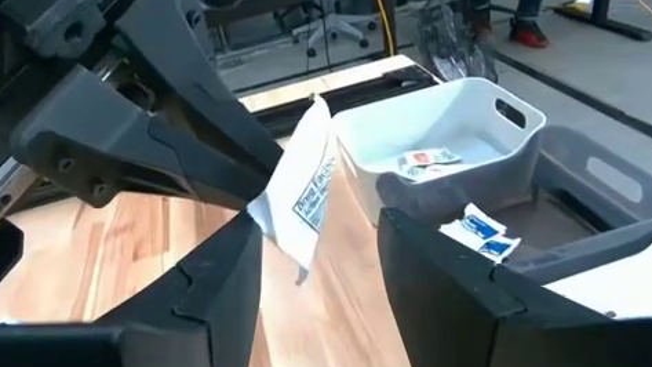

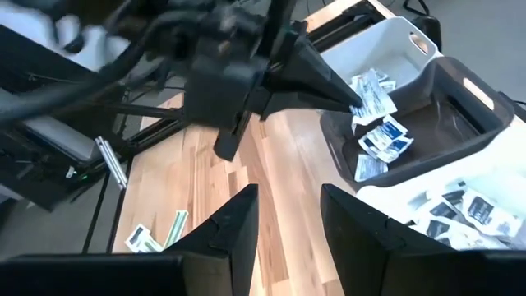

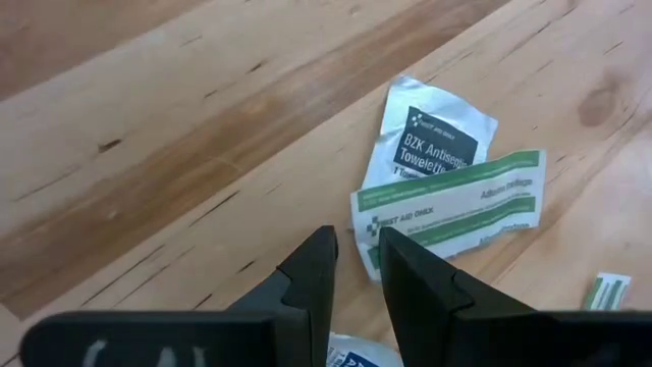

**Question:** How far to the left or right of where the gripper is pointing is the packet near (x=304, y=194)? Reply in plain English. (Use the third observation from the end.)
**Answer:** That's 5 mm to the left.

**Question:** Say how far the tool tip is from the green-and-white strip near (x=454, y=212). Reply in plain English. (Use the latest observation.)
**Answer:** 44 mm away.

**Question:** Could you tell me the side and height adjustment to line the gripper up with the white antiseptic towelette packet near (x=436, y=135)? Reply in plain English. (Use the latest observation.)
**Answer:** 29 mm to the right and 31 mm up in the end effector's frame.

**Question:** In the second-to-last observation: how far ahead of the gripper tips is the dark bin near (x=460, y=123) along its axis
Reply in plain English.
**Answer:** Around 268 mm forward.

